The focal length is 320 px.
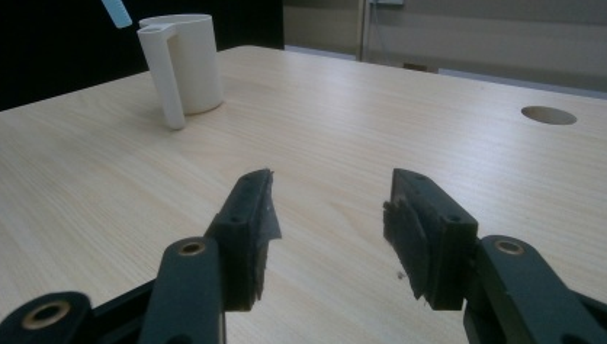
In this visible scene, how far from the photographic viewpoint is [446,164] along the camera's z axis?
260 millimetres

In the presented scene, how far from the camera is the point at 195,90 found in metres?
0.347

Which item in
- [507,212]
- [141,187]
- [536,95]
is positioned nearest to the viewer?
[507,212]

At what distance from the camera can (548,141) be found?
0.936 feet

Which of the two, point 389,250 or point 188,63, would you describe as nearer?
point 389,250

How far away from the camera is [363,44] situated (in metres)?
1.615

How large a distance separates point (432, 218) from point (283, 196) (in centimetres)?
16.2

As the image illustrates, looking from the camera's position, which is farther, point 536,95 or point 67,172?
point 536,95

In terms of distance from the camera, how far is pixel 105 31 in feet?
2.361

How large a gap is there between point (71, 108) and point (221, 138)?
0.226 m

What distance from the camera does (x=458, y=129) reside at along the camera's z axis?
0.309 m

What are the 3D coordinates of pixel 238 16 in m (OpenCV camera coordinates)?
(-0.215, -0.518, 1.047)

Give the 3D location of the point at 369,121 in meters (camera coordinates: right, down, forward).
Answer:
(0.069, -0.053, 0.332)

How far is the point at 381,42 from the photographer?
159.8cm

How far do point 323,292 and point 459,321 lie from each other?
6.6cm

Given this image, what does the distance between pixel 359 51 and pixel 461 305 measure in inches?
67.24

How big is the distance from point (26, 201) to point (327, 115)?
275 millimetres

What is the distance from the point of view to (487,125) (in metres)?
0.317

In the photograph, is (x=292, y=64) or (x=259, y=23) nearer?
(x=292, y=64)

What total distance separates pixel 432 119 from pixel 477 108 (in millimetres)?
64

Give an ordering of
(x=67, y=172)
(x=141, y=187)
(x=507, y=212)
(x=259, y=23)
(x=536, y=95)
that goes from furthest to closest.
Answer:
(x=259, y=23) > (x=536, y=95) > (x=67, y=172) > (x=141, y=187) > (x=507, y=212)

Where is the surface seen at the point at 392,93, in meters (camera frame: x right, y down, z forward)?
(0.112, -0.098, 0.396)

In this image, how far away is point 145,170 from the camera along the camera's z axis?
0.268 metres
